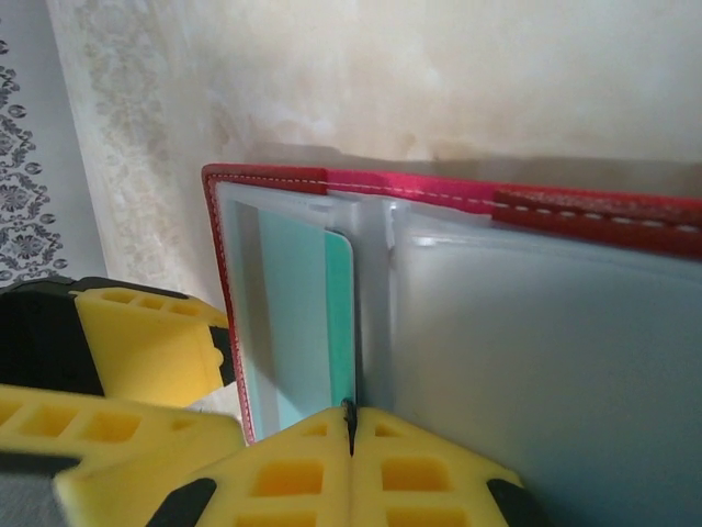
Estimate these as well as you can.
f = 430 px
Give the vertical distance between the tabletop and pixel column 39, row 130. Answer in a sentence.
Its height is 1.1 inches.
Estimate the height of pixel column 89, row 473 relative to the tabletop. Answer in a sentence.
Its height is 2.4 inches.
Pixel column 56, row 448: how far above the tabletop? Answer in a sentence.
It's 2.5 inches up.
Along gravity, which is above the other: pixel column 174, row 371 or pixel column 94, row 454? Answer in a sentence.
Pixel column 94, row 454 is higher.
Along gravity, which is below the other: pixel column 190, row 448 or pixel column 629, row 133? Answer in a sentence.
It's pixel column 629, row 133.
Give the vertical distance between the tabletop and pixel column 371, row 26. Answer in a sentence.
Its height is 0.0 inches.
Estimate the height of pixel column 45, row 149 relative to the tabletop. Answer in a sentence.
Its height is 1.0 inches.
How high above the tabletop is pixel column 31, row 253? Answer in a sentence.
Its height is 2.6 inches.
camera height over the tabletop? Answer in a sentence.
The camera is at 2.2 inches.
